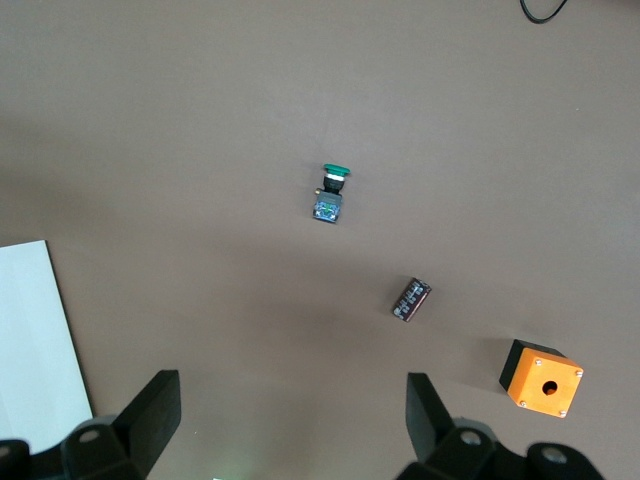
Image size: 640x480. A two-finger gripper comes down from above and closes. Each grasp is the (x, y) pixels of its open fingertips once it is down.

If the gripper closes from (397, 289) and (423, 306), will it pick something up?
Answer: Yes

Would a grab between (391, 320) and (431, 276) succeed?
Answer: Yes

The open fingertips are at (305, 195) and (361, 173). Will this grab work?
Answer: Yes

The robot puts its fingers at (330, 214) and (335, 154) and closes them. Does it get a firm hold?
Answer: No

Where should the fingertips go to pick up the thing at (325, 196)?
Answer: [[312, 188], [349, 198]]

